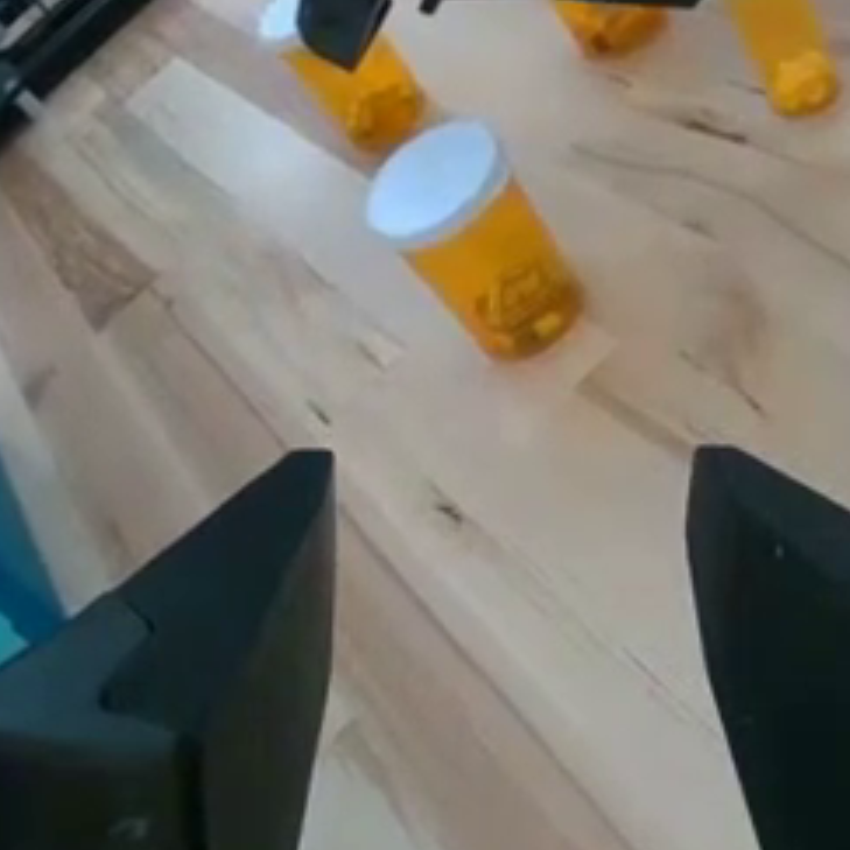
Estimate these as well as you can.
Q1. Teleop here, how wide is the white cap @ 445,173 so I can set the jaws?
A) 4.4 cm
B) 1.4 cm
C) 7.8 cm
D) 2.4 cm
A1. A

